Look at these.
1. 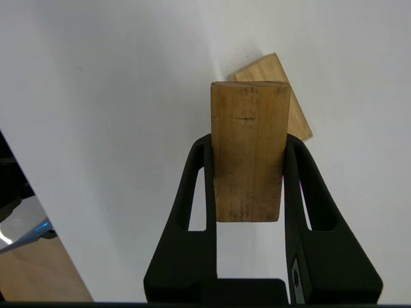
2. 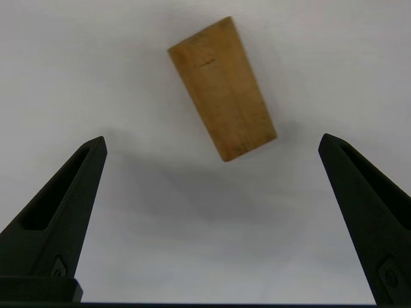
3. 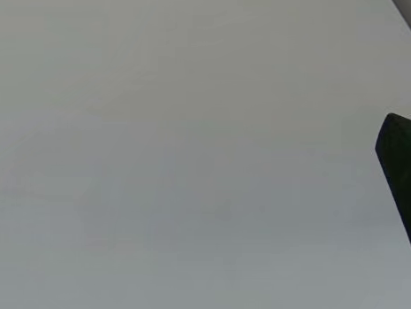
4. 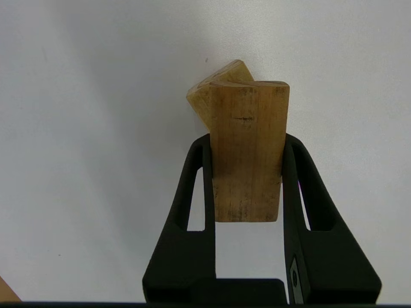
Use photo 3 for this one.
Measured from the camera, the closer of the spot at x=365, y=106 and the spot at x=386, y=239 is the spot at x=386, y=239.
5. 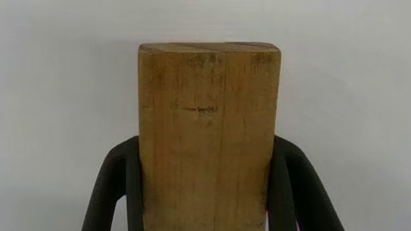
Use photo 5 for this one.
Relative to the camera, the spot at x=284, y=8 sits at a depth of 17.9 cm.
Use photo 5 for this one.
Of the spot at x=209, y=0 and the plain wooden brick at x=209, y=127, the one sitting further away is the spot at x=209, y=0.
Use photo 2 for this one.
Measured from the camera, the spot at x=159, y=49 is 14.9 cm away.
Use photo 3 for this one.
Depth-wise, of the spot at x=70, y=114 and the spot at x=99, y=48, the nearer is the spot at x=70, y=114.
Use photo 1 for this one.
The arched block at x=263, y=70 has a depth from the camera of 17.4 cm.
